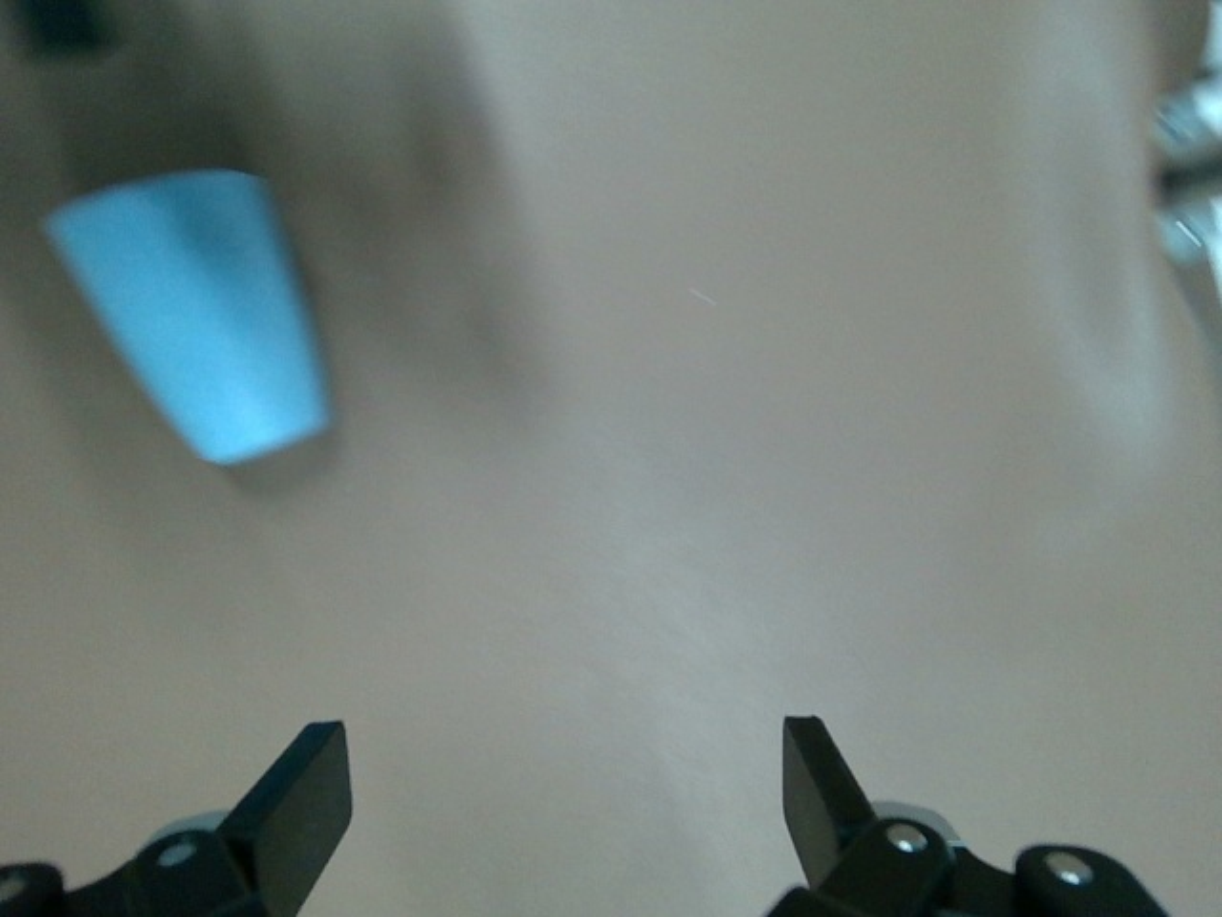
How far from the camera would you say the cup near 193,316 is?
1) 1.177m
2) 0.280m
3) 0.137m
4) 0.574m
2
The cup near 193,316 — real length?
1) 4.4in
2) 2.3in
1
